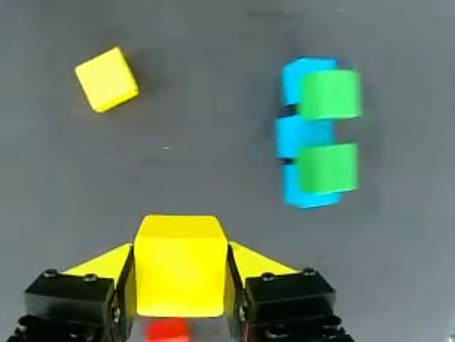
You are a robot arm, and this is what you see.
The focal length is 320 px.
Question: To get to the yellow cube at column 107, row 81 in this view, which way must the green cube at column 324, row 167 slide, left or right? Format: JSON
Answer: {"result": "left"}

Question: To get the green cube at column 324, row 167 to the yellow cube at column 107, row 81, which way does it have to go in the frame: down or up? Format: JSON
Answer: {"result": "up"}

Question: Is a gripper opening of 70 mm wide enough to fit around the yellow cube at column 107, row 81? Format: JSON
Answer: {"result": true}

